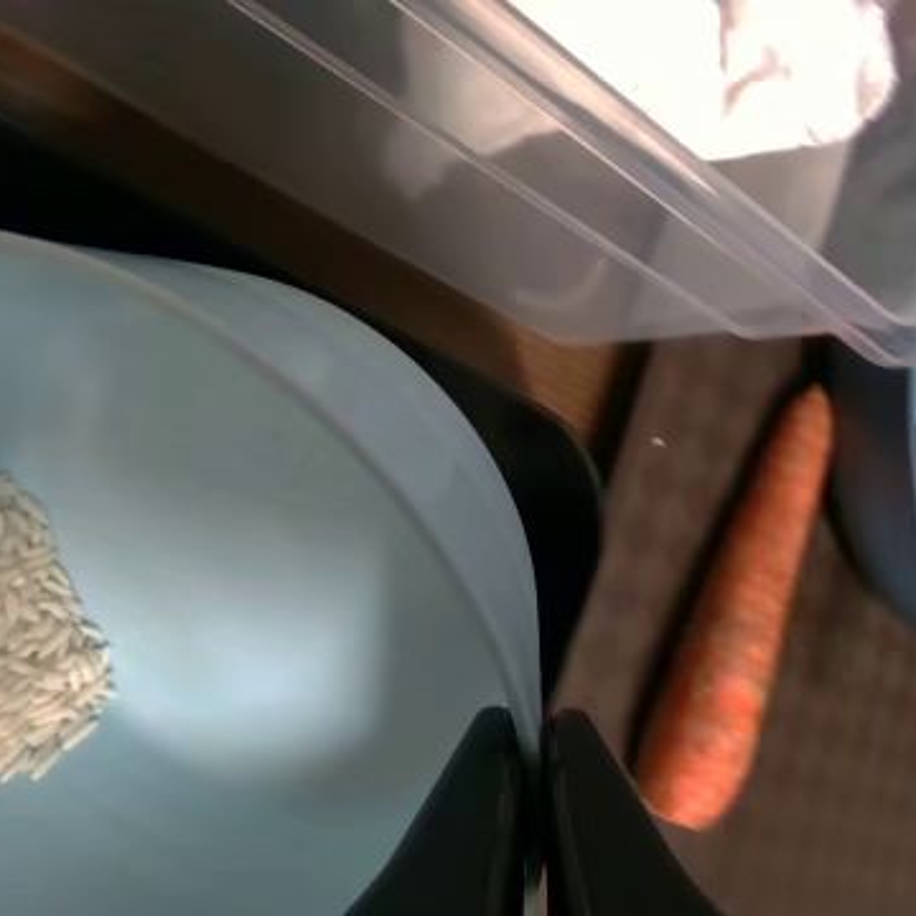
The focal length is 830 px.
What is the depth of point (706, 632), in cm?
22.7
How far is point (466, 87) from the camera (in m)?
0.112
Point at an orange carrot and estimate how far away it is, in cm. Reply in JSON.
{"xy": [695, 762], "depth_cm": 21.3}
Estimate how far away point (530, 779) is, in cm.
7.7
